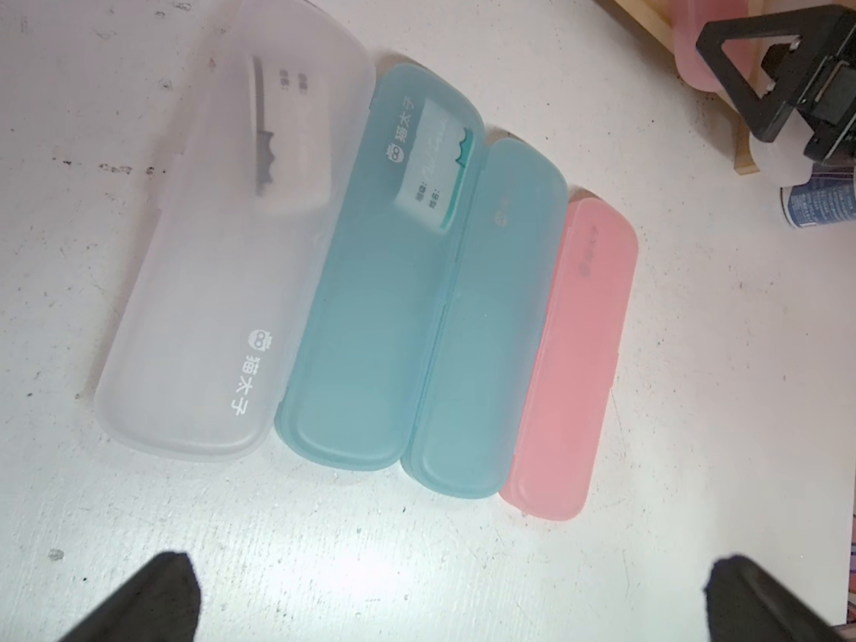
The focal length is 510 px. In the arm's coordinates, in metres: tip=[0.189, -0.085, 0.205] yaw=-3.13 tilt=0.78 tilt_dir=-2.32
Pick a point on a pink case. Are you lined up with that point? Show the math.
Pink case: pixel (546, 488)
Going straight down, the gripper lands at: (251, 433)
Gap right in the picture ≈ 0.191 m
Gap up in the picture ≈ -0.055 m
Picture right, in the arm's axes = (cos(yaw), sin(yaw)) = (cos(-3.13), sin(-3.13)) = (-1.000, -0.012)
Picture up, in the arm's axes = (-sin(yaw), cos(yaw)) = (0.012, -1.000)
Move = gap right × picture right + gap up × picture up = 0.191 × (-1.000, -0.012) + (-0.055) × (0.012, -1.000) = (-0.192, 0.053) m
New position = tip + move = (0.189, -0.085) + (-0.192, 0.053) = (-0.003, -0.032) m
Distance to move = √((-0.192)² + 0.053²) = 0.199 m
Lined up (within 0.02 m)? 0.199 ≥ 0.02, so no
